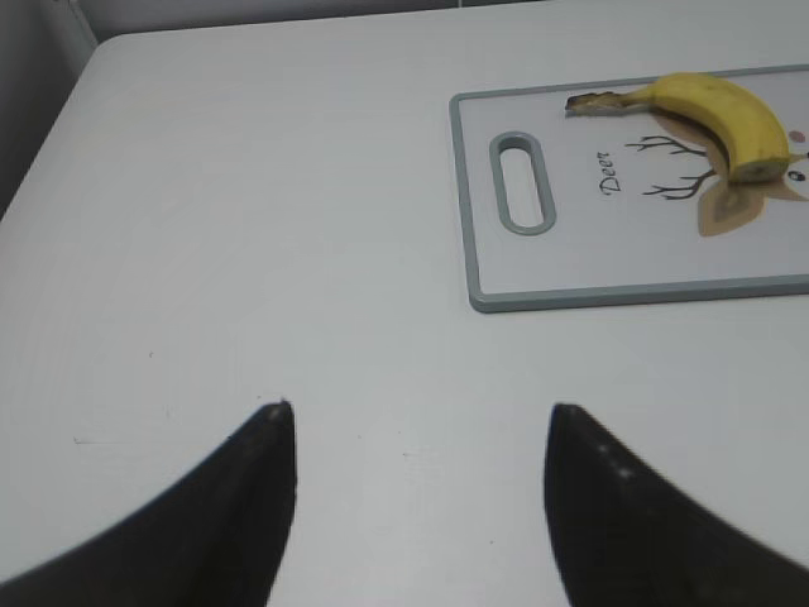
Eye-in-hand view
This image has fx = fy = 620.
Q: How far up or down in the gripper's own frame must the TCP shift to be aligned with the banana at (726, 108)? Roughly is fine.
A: Move the gripper 3 centimetres up.
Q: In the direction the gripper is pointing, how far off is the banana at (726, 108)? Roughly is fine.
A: 37 centimetres or so.
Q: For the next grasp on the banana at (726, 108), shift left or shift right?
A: Right, judging by the image.
